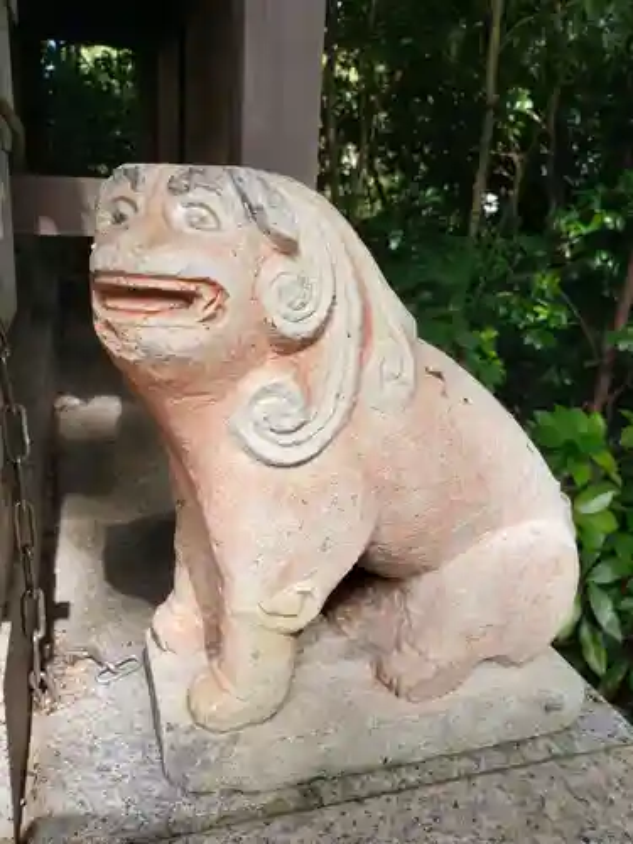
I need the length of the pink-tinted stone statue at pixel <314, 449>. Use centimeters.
50.6
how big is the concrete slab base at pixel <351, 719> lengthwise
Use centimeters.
39.1
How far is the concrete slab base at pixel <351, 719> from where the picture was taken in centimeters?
125.0
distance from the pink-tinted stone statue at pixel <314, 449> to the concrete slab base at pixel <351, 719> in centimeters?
28.1
